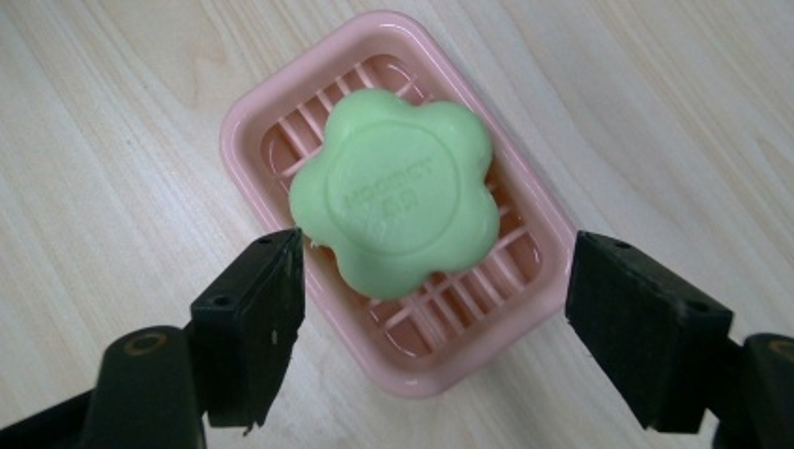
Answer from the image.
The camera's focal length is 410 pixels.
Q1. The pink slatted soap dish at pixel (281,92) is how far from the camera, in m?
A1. 0.142

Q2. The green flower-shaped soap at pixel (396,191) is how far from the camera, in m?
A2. 0.116

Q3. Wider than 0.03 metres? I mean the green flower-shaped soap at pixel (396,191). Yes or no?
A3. Yes

